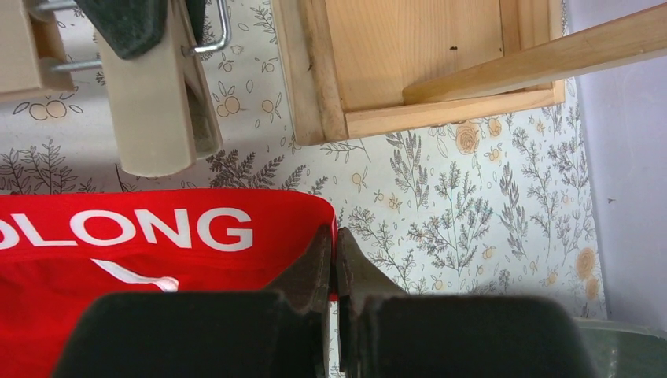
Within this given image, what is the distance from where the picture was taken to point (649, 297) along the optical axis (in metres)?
0.442

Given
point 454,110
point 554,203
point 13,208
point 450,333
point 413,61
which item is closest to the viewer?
point 450,333

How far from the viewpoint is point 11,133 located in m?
0.182

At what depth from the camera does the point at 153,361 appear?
0.030m

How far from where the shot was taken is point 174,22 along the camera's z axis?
91 mm

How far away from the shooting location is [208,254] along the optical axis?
0.154 metres

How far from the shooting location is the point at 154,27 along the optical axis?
8.5cm

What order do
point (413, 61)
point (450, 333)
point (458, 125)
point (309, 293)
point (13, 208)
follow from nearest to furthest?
point (450, 333) < point (309, 293) < point (13, 208) < point (413, 61) < point (458, 125)

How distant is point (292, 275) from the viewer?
9.0 cm

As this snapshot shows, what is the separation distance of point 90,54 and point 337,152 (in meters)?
0.167

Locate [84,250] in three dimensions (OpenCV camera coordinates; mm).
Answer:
(-111, 25, 149)

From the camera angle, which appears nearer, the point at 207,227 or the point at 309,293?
the point at 309,293

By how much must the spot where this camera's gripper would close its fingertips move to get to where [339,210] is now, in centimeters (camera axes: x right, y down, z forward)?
(0.3, -0.4, 12.2)

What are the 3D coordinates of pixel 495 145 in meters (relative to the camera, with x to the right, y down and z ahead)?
(0.159, -0.048, 0.340)

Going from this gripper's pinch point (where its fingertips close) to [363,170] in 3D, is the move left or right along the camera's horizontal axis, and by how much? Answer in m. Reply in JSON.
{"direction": "right", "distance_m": 0.023}

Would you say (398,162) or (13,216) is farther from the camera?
(398,162)

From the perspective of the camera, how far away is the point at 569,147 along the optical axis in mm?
392

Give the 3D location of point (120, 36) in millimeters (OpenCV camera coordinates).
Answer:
(-54, -39, 84)

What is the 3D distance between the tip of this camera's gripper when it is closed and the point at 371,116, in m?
0.095

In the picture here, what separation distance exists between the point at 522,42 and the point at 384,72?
14.3 centimetres

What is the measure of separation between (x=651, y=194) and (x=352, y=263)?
47.3 cm

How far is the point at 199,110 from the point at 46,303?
15.2cm

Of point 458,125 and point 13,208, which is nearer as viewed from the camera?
point 13,208

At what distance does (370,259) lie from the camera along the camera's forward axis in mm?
287

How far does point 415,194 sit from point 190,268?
200 mm

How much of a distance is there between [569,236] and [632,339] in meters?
0.168

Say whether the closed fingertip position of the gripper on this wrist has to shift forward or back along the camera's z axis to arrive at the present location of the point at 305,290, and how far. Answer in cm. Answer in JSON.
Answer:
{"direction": "back", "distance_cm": 7.1}
